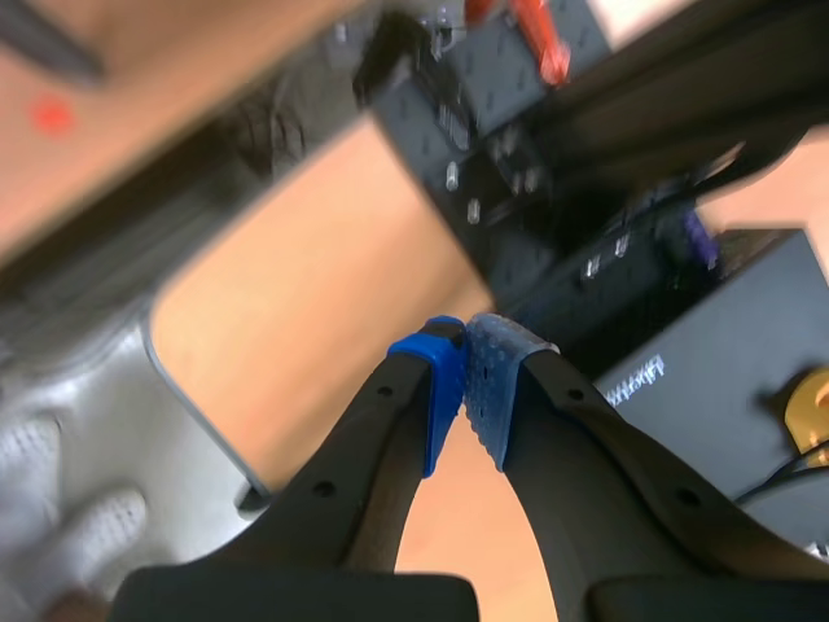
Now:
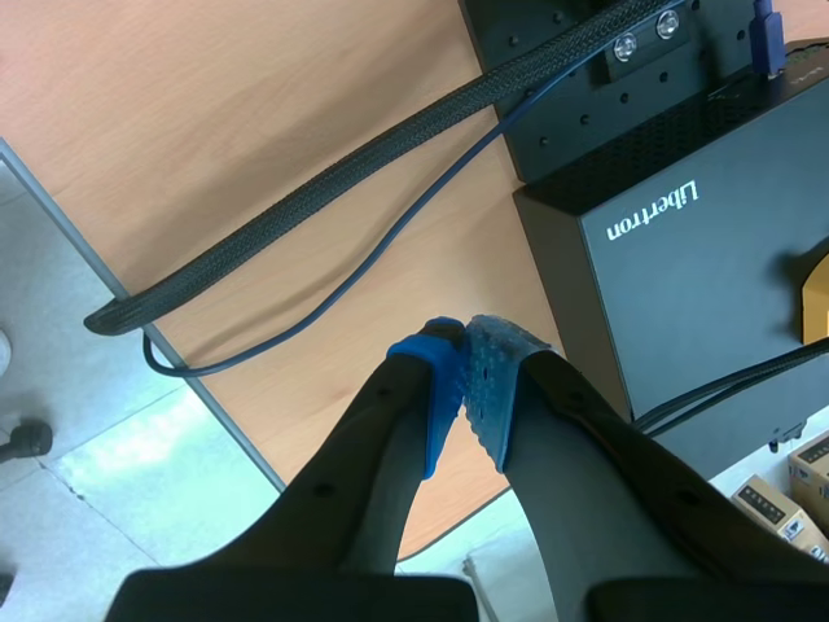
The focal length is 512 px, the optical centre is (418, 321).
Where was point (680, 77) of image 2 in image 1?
[643, 271]
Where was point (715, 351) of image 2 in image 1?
[723, 478]
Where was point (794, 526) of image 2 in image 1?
out of view
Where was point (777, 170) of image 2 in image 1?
[727, 337]
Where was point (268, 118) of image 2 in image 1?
[353, 362]
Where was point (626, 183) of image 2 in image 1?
[608, 369]
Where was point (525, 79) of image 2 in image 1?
[520, 312]
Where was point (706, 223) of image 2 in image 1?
[680, 385]
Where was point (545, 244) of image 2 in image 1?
hidden
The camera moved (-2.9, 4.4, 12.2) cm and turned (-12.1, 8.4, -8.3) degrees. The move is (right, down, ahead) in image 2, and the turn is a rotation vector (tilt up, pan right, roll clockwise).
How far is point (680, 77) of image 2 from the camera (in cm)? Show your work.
Same point in image 1: (643, 271)
Lens distortion: small
Corrected for the turn = (643, 271) rotated by (12.1, -8.4, 8.3) degrees = (577, 192)
Parallax in y = 192 - 77 = 115 px
Pixels from centre = 192 - 321 = -129 px
Depth = (focal length * move down - pixels from centre * move ahead) / parallax = (512 * 4.4 - (-129) * 12.2) / 115 = (2252.8 - (-1573.8)) / 115 = 3826.6 / 115 = 33.3 cm
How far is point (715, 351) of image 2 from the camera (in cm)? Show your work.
Same point in image 1: (723, 478)
Lens distortion: small
Corrected for the turn = (723, 478) rotated by (12.1, -8.4, 8.3) degrees = (603, 391)
Parallax in x = 603 - 715 = -112 px
Pixels from centre = 603 - 418 = 185 px
Depth = (focal length * move right - pixels from centre * move ahead) / parallax = (512 * (-2.9) - 185 * 12.2) / (-112) = (-1484.8 - 2257) / (-112) = -3741.8 / (-112) = 33.4 cm
